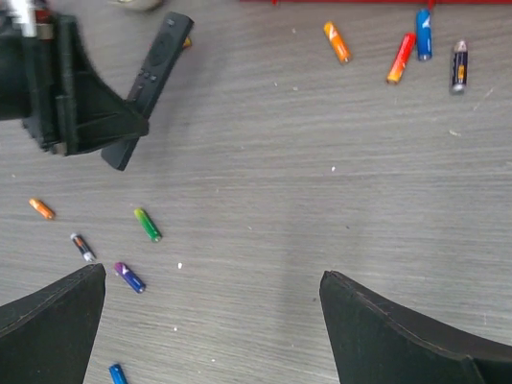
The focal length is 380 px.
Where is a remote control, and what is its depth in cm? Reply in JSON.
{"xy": [166, 48], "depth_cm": 32.8}
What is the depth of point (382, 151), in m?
0.314
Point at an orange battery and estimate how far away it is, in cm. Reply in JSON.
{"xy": [409, 38], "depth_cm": 31.1}
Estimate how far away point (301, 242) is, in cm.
33.0
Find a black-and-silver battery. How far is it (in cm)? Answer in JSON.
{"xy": [460, 50], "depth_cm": 29.4}
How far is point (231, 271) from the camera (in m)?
0.354
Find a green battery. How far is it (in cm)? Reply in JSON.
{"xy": [150, 226], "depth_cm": 39.4}
